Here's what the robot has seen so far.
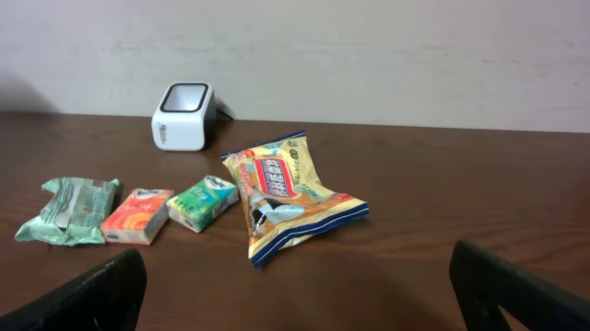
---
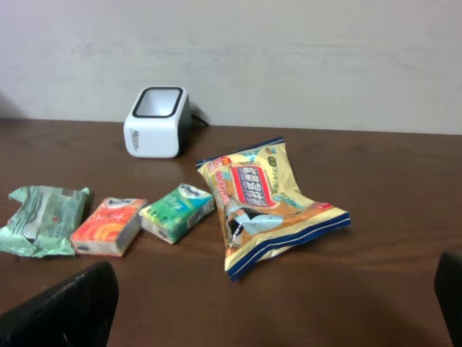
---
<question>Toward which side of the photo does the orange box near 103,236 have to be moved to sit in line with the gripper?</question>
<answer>Right.</answer>
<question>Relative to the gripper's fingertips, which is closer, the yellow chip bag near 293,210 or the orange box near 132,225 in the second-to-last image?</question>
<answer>The yellow chip bag.</answer>
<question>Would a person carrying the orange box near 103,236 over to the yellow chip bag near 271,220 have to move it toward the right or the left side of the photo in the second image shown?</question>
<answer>Right.</answer>
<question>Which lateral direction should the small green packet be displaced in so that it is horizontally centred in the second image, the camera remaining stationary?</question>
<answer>Right.</answer>
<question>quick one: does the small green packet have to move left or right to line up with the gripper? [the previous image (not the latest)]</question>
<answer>Right.</answer>
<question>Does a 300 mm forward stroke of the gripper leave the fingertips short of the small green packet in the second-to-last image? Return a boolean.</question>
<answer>False</answer>
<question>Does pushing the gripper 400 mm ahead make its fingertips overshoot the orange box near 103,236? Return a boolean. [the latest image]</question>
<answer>True</answer>
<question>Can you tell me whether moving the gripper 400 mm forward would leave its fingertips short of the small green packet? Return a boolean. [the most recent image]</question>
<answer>False</answer>
